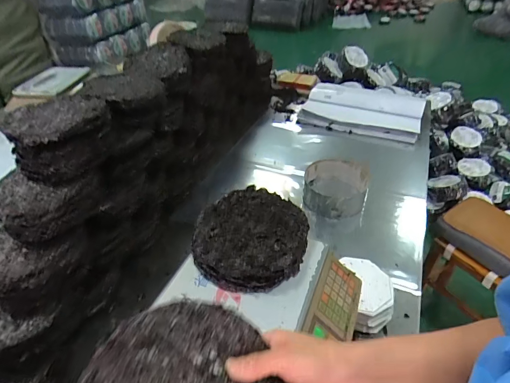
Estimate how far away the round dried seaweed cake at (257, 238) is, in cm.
60.5
